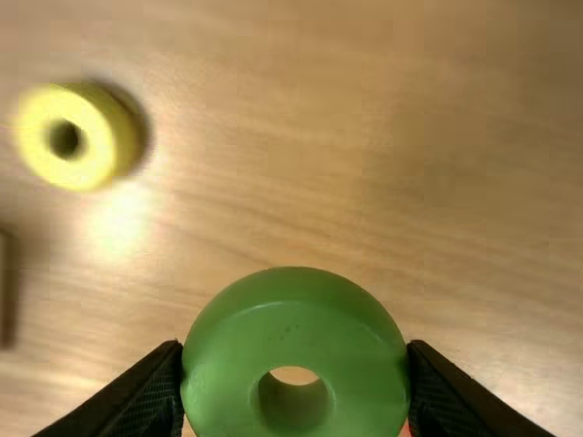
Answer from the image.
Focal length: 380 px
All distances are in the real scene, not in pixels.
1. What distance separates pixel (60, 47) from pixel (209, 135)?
75 millimetres
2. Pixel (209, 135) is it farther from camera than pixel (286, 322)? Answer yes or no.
Yes
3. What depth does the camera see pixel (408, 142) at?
174 millimetres
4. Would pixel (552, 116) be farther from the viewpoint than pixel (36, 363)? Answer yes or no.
No
